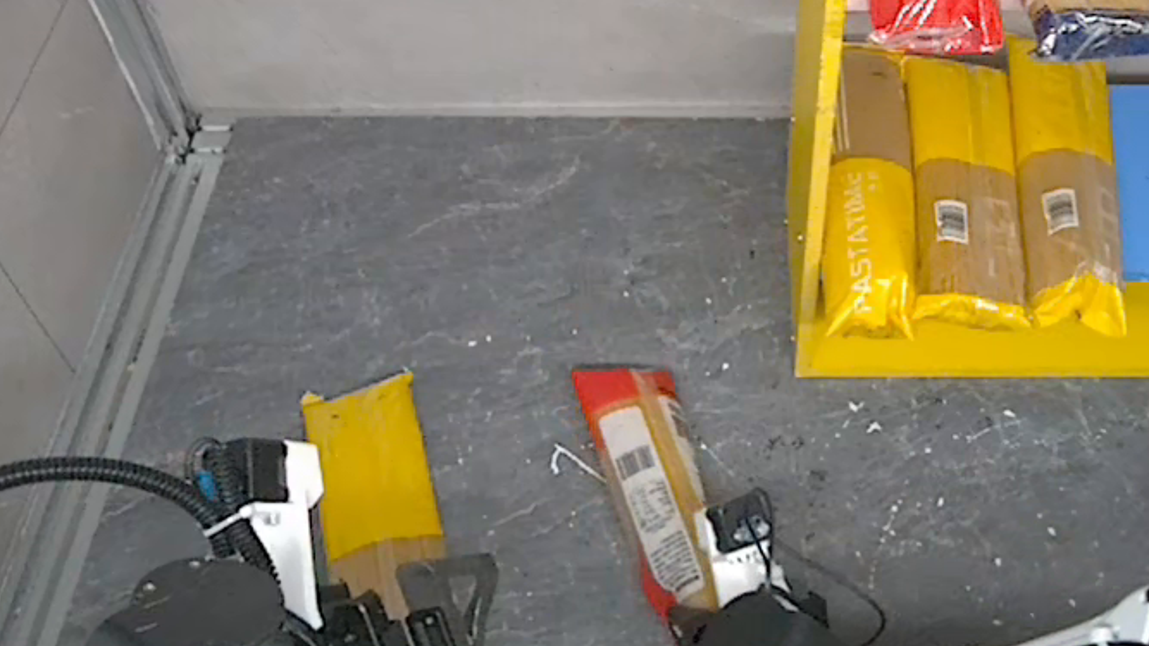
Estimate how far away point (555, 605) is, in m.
0.92
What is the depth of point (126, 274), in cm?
117.7
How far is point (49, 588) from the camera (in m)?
0.95
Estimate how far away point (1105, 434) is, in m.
1.01
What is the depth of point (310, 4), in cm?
116.8
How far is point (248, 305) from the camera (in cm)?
109.3
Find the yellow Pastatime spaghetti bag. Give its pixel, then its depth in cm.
(872, 205), 92.7 cm
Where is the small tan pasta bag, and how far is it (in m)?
(379, 517), 0.951 m
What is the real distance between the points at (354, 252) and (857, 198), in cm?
47.5
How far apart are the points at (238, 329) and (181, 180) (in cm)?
22.9
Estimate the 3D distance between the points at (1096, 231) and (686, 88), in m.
0.47
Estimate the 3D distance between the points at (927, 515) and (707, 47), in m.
0.49
